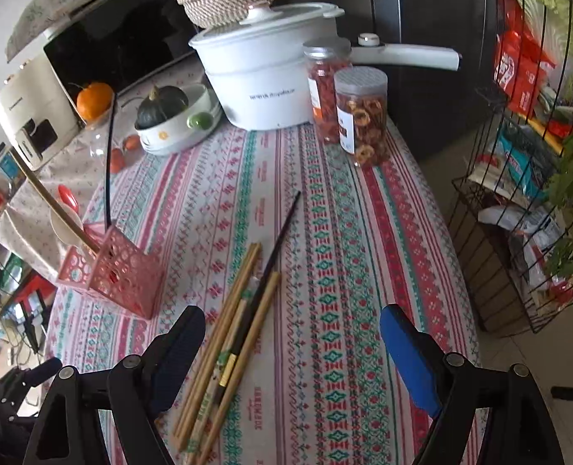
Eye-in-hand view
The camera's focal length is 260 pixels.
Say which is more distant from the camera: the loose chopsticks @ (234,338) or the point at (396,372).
Farther: the loose chopsticks @ (234,338)

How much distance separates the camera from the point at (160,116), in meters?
Maybe 0.364 m.

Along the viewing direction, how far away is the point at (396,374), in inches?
Depth: 6.9 in.

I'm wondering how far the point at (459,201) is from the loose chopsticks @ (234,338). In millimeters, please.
Approximately 422 mm.

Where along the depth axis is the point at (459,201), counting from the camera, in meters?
Depth: 0.383 m.

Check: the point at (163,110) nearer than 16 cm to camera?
No

